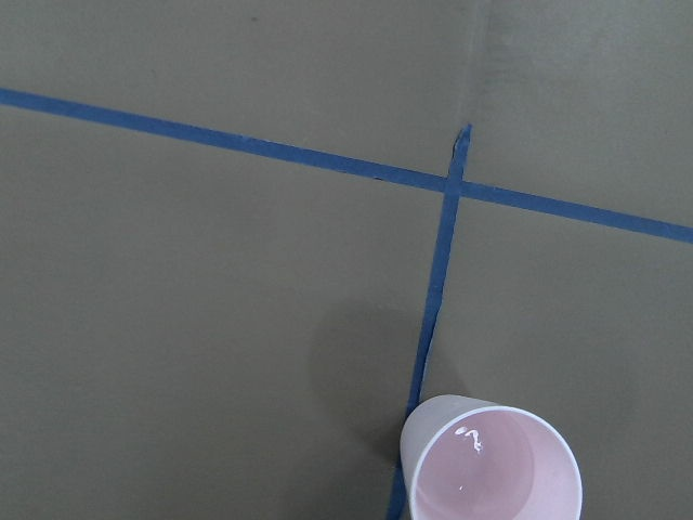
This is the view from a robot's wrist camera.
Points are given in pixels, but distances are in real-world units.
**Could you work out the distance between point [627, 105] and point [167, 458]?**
0.361 metres

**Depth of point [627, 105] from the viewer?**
0.329 metres

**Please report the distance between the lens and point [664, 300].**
0.320 metres

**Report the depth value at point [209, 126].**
0.307 metres

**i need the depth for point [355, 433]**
0.298 metres

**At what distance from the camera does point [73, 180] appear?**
0.298 metres

